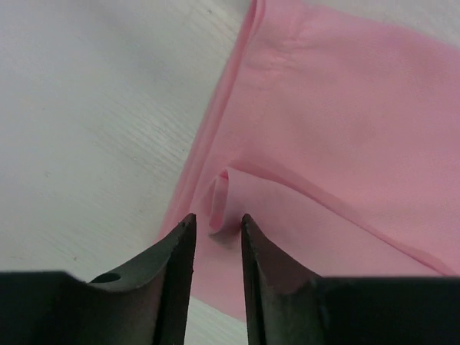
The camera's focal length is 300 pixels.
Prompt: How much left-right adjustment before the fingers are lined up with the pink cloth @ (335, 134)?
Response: Relative to the jaws, the side-to-side position of the pink cloth @ (335, 134) is 6.4 cm right.

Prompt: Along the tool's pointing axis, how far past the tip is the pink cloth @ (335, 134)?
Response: The forward offset of the pink cloth @ (335, 134) from the gripper's fingertips along the gripper's axis is 4.7 cm.

